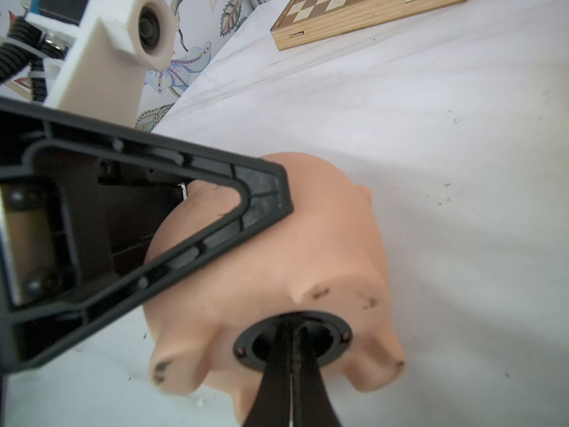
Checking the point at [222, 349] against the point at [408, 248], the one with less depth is the point at [222, 349].
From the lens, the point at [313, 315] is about 8.2 cm away.
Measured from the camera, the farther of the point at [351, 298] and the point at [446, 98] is the point at [446, 98].
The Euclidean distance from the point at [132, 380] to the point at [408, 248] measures 23.0 cm.
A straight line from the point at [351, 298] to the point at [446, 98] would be 17.9 cm long.
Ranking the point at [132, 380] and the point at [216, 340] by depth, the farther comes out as the point at [132, 380].
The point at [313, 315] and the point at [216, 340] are 3.3 cm apart.
